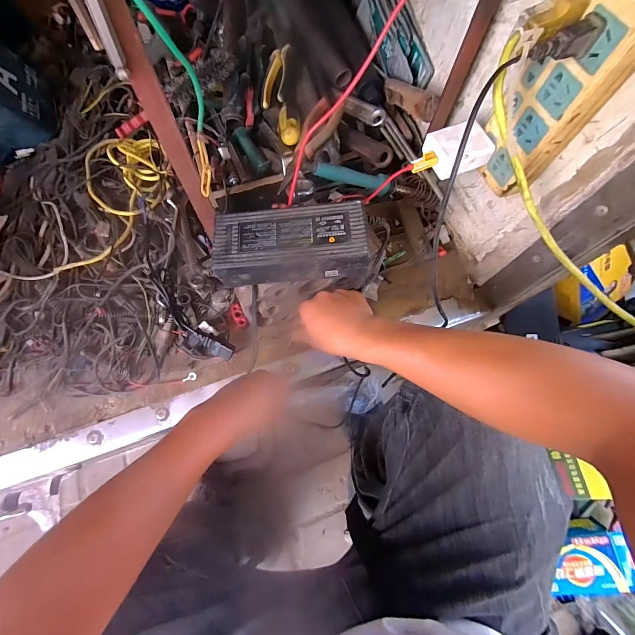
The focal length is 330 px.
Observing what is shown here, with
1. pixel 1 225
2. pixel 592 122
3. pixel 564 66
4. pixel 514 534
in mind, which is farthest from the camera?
pixel 1 225

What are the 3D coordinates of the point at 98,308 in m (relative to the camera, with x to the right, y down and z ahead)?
(-0.352, -0.016, 0.509)

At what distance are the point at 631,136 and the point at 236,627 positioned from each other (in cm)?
56.9

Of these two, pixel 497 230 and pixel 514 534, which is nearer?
pixel 514 534

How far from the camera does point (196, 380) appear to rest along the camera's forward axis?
1.660 feet

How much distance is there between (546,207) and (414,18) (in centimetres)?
33.4

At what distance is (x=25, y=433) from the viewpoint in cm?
47.1

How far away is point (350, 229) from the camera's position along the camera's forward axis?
34.9cm

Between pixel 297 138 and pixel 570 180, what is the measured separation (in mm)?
343

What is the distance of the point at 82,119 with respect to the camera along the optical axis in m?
0.581

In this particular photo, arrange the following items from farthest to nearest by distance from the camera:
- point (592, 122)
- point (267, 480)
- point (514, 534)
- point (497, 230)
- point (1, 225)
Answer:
point (267, 480)
point (1, 225)
point (497, 230)
point (514, 534)
point (592, 122)

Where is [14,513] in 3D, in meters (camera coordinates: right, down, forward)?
(-0.453, 0.288, 0.483)

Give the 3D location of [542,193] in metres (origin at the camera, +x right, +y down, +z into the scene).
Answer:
(0.253, -0.143, 0.390)

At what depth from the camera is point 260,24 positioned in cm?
54.9

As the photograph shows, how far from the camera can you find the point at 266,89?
1.711 feet

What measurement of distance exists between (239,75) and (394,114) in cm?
26.0

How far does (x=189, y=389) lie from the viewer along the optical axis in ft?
1.648

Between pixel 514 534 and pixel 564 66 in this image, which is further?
pixel 514 534

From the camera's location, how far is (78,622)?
0.220 meters

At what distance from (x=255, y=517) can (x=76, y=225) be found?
2.141 feet

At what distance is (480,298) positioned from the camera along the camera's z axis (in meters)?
0.561

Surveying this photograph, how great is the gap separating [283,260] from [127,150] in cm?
41.4

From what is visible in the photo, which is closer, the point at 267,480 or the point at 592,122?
the point at 592,122
